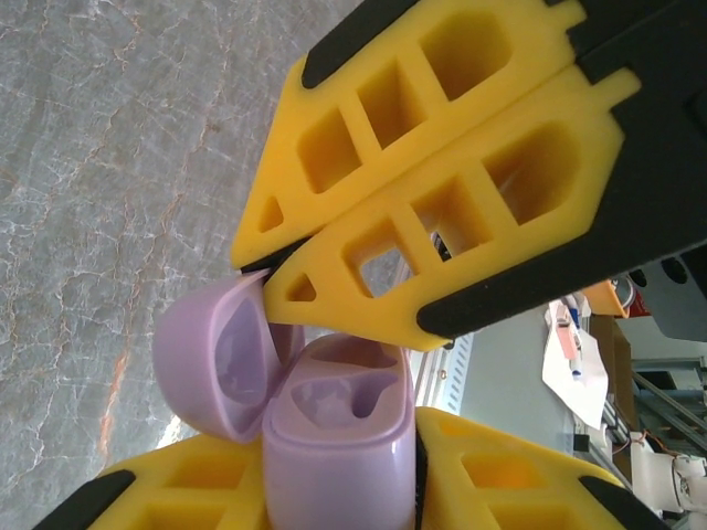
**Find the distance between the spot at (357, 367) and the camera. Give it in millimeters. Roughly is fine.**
72mm.

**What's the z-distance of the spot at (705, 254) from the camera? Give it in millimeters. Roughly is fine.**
84mm.

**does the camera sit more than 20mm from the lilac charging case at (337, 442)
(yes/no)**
Yes.

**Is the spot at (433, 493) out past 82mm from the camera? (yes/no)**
No.

